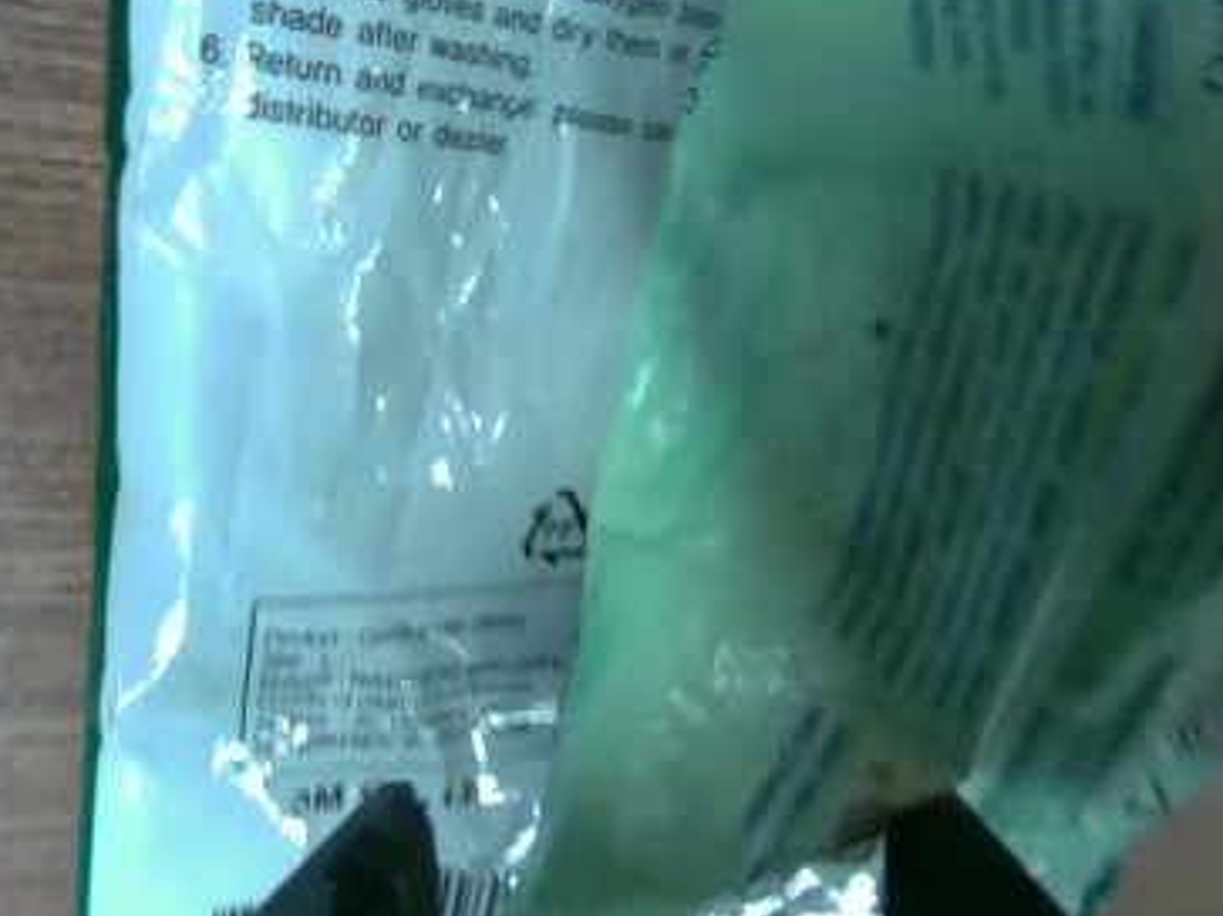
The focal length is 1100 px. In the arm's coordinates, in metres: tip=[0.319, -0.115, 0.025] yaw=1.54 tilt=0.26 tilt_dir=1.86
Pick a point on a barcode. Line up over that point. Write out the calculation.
Barcode: at (469, 890)
Going straight down, the gripper lands at: (625, 763)
Error right in the image: about -0.015 m
Error up in the image: about -0.023 m
Image right, in the arm's axes = (cos(yaw), sin(yaw)) = (cos(1.54), sin(1.54)) = (0.031, 1.000)
Image up, in the arm's axes = (-sin(yaw), cos(yaw)) = (-1.000, 0.031)
Move = error right * image right + error up * image up = -0.015 * (0.031, 1.000) + (-0.023) * (-1.000, 0.031) = (0.023, -0.016) m
Target = tip + move = (0.319, -0.115) + (0.023, -0.016) = (0.342, -0.131) m
Distance to move = sqrt(0.023^2 + (-0.016)^2) = 0.028 m
Already lined up (within 0.02 m)? 0.028 >= 0.02, so no
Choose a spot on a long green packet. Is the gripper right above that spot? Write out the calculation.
Long green packet: at (1089, 217)
Going straight down, the gripper lands at: (625, 763)
Error right in the image: about 0.037 m
Error up in the image: about 0.052 m
Image right, in the arm's axes = (cos(yaw), sin(yaw)) = (cos(1.54), sin(1.54)) = (0.031, 1.000)
Image up, in the arm's axes = (-sin(yaw), cos(yaw)) = (-1.000, 0.031)
Move = error right * image right + error up * image up = 0.037 * (0.031, 1.000) + 0.052 * (-1.000, 0.031) = (-0.051, 0.039) m
Target = tip + move = (0.319, -0.115) + (-0.051, 0.039) = (0.268, -0.076) m
Distance to move = sqrt((-0.051)^2 + 0.039^2) = 0.064 m
Lined up (within 0.02 m)? 0.064 >= 0.02, so no
